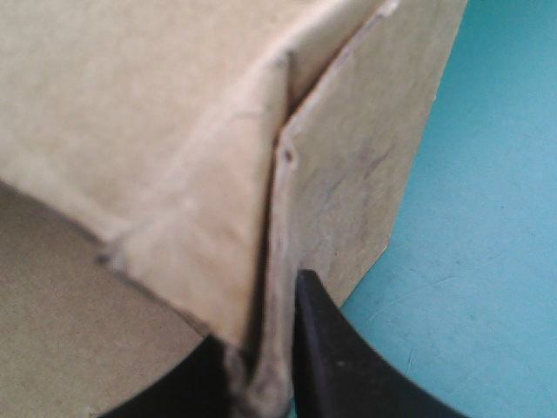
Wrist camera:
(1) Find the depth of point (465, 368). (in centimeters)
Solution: 20.5 cm, roughly.
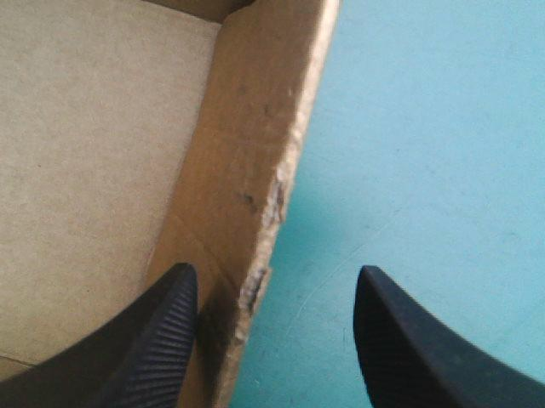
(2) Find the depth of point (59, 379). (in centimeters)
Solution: 6.5 cm, roughly.
